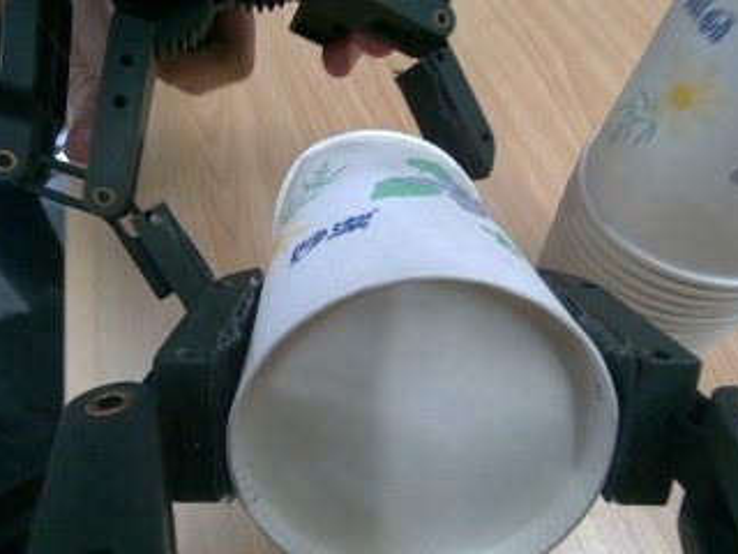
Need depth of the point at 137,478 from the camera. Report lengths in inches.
2.1

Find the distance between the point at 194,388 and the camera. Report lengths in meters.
0.069

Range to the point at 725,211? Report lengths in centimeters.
12.1

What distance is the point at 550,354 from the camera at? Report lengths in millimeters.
71

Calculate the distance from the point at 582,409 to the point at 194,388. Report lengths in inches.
2.2

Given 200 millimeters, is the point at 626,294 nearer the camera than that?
Yep.

